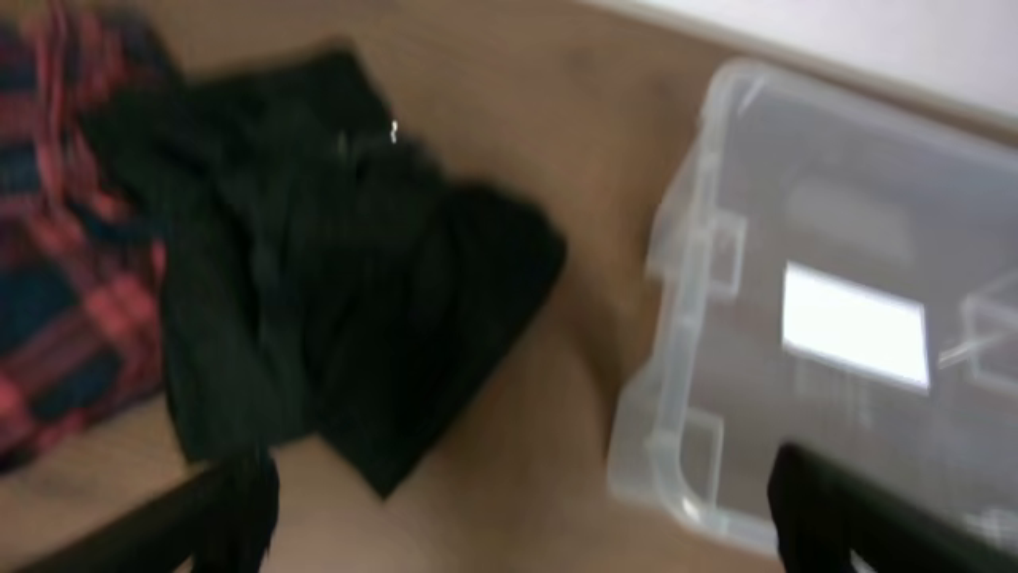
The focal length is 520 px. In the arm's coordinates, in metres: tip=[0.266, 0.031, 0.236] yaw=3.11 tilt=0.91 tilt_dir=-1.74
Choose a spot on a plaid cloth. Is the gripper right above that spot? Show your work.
Plaid cloth: pixel (80, 252)
Where the gripper would land: (442, 514)
Gap right in the picture ≈ -0.231 m
Gap up in the picture ≈ 0.142 m
Picture right, in the arm's axes = (cos(yaw), sin(yaw)) = (cos(3.11), sin(3.11)) = (-1.000, 0.032)
Picture up, in the arm's axes = (-sin(yaw), cos(yaw)) = (-0.032, -1.000)
Move = gap right × picture right + gap up × picture up = -0.231 × (-1.000, 0.032) + 0.142 × (-0.032, -1.000) = (0.226, -0.149) m
New position = tip + move = (0.266, 0.031) + (0.226, -0.149) = (0.492, -0.118) m
Length of the move = √(0.226² + (-0.149)²) = 0.271 m
Lined up (within 0.02 m)? 0.271 ≥ 0.02, so no
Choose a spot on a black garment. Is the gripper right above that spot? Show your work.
Black garment: pixel (361, 272)
Where the gripper would land: (442, 514)
Gap right in the picture ≈ -0.058 m
Gap up in the picture ≈ 0.128 m
Picture right, in the arm's axes = (cos(yaw), sin(yaw)) = (cos(3.11), sin(3.11)) = (-1.000, 0.032)
Picture up, in the arm's axes = (-sin(yaw), cos(yaw)) = (-0.032, -1.000)
Move = gap right × picture right + gap up × picture up = -0.058 × (-1.000, 0.032) + 0.128 × (-0.032, -1.000) = (0.054, -0.130) m
New position = tip + move = (0.266, 0.031) + (0.054, -0.130) = (0.320, -0.099) m
Length of the move = √(0.054² + (-0.130)²) = 0.141 m
Lined up (within 0.02 m)? 0.141 ≥ 0.02, so no
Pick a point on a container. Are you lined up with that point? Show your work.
Container: pixel (832, 260)
Where the gripper would land: (442, 514)
Gap right in the picture ≈ 0.309 m
Gap up in the picture ≈ 0.195 m
Picture right, in the arm's axes = (cos(yaw), sin(yaw)) = (cos(3.11), sin(3.11)) = (-1.000, 0.032)
Picture up, in the arm's axes = (-sin(yaw), cos(yaw)) = (-0.032, -1.000)
Move = gap right × picture right + gap up × picture up = 0.309 × (-1.000, 0.032) + 0.195 × (-0.032, -1.000) = (-0.315, -0.185) m
New position = tip + move = (0.266, 0.031) + (-0.315, -0.185) = (-0.049, -0.154) m
Length of the move = √((-0.315)² + (-0.185)²) = 0.365 m
Lined up (within 0.02 m)? 0.365 ≥ 0.02, so no
